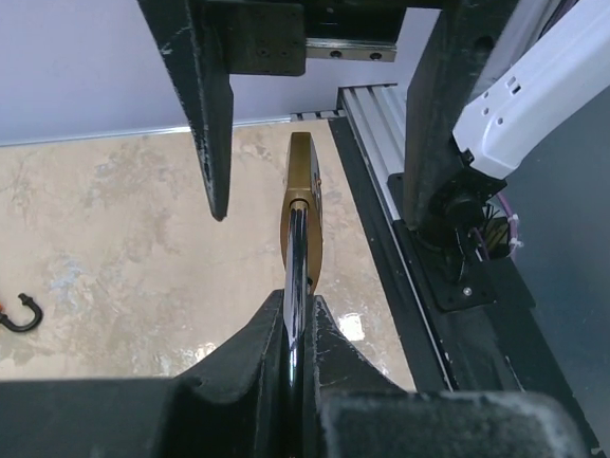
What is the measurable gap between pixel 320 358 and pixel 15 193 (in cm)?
57.1

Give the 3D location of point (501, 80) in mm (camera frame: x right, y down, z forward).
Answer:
(169, -127, 348)

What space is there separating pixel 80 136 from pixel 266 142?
10.79 inches

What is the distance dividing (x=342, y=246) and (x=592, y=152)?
0.42 meters

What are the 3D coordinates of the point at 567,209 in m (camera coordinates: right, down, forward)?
(0.349, -0.025, 0.532)

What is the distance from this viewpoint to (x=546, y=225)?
51.6 cm

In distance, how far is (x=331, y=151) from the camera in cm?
58.8

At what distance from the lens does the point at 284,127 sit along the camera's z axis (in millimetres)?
614

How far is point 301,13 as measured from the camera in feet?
0.56

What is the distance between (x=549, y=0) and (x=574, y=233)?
332mm

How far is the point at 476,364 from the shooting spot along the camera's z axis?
0.41 metres

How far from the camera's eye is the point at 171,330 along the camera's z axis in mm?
426

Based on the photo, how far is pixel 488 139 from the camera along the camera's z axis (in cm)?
35.2

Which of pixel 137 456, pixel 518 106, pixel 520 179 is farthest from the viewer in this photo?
pixel 520 179

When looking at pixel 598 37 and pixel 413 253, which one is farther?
pixel 413 253

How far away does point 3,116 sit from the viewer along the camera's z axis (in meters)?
0.59

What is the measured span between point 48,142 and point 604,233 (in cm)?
75.3

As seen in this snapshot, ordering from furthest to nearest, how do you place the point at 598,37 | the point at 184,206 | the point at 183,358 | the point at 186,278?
the point at 184,206 > the point at 186,278 > the point at 183,358 > the point at 598,37

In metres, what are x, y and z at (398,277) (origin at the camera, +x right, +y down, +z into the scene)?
(0.108, 0.056, 0.473)

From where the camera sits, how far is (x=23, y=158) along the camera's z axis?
555 millimetres

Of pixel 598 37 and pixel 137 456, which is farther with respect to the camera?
pixel 598 37

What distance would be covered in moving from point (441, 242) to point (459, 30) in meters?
0.35
